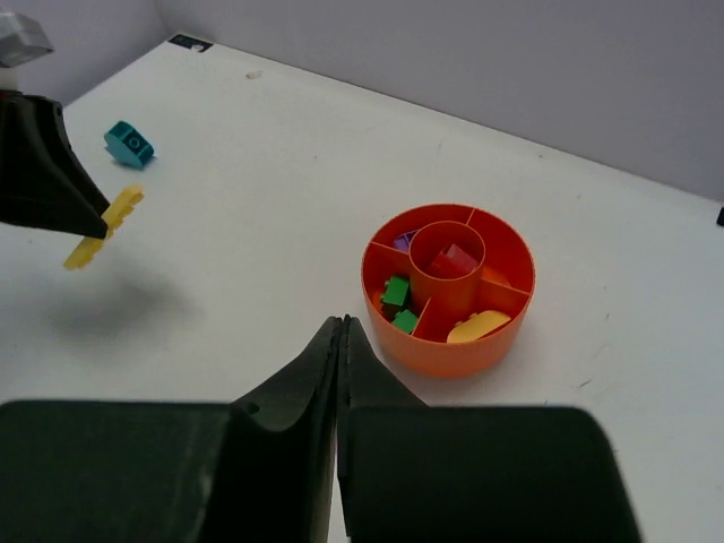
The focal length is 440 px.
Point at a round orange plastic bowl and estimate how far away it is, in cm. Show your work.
Position in the image: (511, 270)
Edges: (410, 368), (474, 208)
Size in pixels = √((474 − 410)² + (368 − 208)²) = 172 px
Real size ≈ 15.9 cm
Distance from the camera = focal length × real size ÷ size in pixels = 440 × 15.9 ÷ 172 = 40.7 cm
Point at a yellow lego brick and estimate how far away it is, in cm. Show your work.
Position in the image: (119, 209)
Edges: (70, 268), (139, 186)
Size in pixels = √((139 − 70)² + (268 − 186)²) = 107 px
Real size ≈ 9.9 cm
Distance from the camera = focal length × real size ÷ size in pixels = 440 × 9.9 ÷ 107 = 40.7 cm
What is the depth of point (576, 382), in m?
0.407
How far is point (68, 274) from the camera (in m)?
0.559
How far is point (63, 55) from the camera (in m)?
0.799
